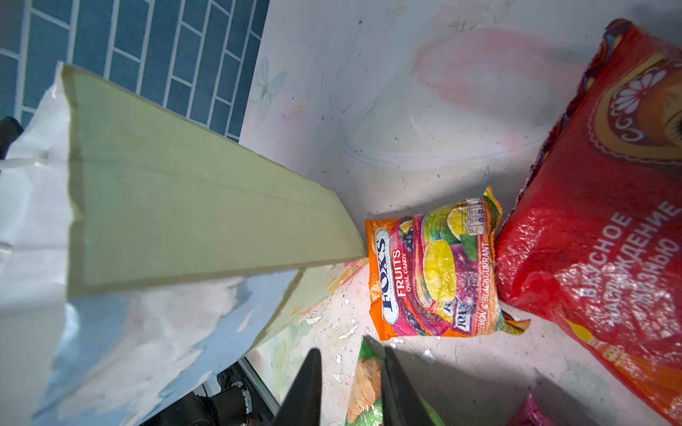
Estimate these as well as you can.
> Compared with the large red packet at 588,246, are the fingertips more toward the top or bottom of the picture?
bottom
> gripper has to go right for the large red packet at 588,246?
yep
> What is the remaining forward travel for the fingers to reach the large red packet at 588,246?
roughly 6.0 centimeters
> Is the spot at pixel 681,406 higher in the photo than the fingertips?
nope
